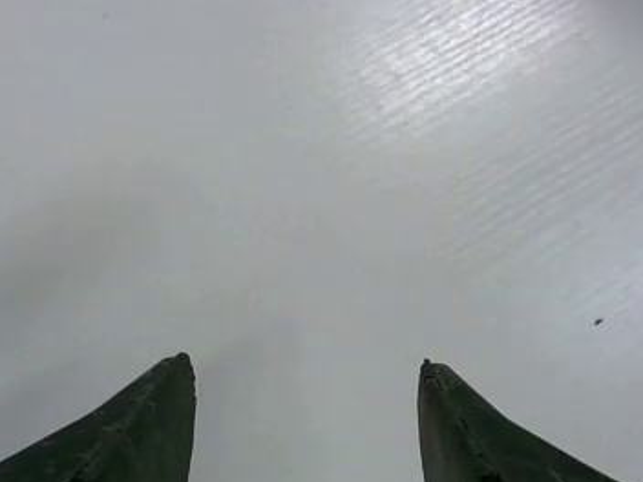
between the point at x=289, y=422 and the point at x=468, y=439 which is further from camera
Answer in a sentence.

Of the pair the point at x=289, y=422 and the point at x=468, y=439, the one farther out is the point at x=289, y=422.

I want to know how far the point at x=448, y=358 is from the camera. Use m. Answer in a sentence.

The range from the camera to the point at x=448, y=358 is 0.282 m.

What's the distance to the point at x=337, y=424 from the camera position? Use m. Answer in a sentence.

In camera coordinates, the point at x=337, y=424 has a depth of 0.283 m.

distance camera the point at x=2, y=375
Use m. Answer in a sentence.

From the lens, the point at x=2, y=375 is about 0.271 m away.

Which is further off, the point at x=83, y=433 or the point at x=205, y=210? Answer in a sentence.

In terms of distance to the camera, between the point at x=83, y=433 and the point at x=205, y=210 the larger belongs to the point at x=205, y=210.

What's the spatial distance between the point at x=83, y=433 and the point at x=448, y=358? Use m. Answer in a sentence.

In the real scene, the point at x=83, y=433 and the point at x=448, y=358 are separated by 0.200 m, point to point.

